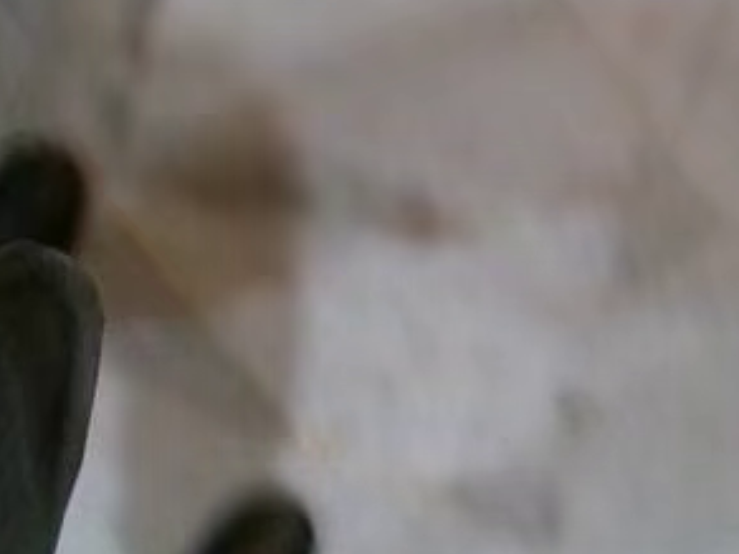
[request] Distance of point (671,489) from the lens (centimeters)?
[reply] 64.0 centimeters
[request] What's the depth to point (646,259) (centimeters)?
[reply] 64.5 centimeters
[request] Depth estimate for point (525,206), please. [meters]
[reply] 0.643 meters
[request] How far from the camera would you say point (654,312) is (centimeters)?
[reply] 64.4 centimeters
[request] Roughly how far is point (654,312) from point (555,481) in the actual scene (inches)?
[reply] 4.7 inches
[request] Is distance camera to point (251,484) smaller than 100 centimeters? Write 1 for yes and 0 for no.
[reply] 1
